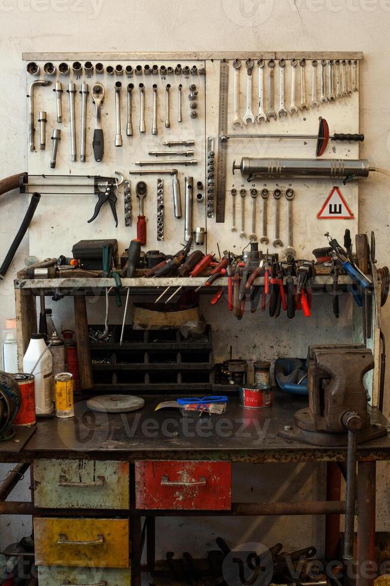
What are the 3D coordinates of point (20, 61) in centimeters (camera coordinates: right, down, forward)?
(-67, -89, 216)

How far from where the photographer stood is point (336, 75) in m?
2.12

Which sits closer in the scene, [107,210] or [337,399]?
[337,399]

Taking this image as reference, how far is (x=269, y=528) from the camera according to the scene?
2.35 metres

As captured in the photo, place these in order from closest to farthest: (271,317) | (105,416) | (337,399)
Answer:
(337,399)
(105,416)
(271,317)

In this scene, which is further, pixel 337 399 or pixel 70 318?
pixel 70 318

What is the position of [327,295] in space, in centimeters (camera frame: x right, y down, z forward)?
(53, 1, 223)

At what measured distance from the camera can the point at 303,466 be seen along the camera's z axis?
233 centimetres

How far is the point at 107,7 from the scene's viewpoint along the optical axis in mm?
2133

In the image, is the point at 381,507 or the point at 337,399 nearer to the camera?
the point at 337,399

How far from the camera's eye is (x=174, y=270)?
1960 millimetres

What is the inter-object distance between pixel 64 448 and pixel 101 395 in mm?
447

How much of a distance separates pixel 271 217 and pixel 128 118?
2.18 feet

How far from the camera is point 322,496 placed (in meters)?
2.34

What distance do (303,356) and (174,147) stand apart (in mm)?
973

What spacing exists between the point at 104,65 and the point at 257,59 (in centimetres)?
58

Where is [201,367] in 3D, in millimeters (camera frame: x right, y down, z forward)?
(23, 266, 2008)

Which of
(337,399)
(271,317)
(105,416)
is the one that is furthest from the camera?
(271,317)

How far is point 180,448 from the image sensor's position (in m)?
1.61

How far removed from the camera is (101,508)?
5.28 feet

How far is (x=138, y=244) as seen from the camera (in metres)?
2.00

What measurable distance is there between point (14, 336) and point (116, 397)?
45 centimetres

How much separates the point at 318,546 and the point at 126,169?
1740 millimetres
